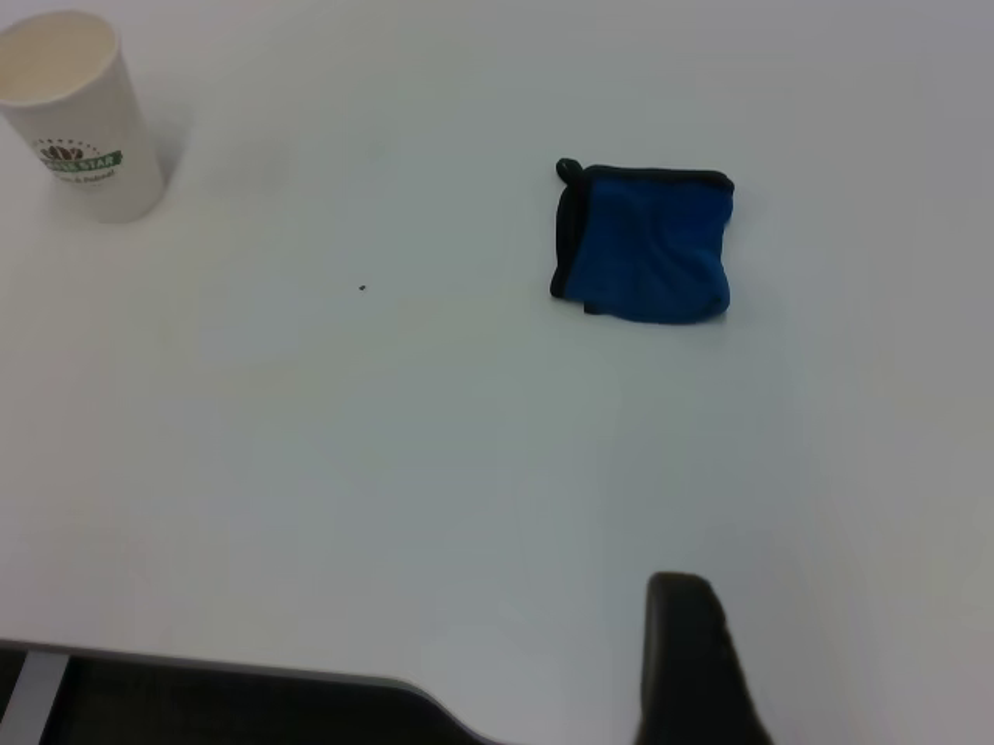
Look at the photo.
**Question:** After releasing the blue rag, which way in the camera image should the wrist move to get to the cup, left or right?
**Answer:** left

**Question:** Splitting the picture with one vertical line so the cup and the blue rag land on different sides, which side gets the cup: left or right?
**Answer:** left

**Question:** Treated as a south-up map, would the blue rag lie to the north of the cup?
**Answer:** yes

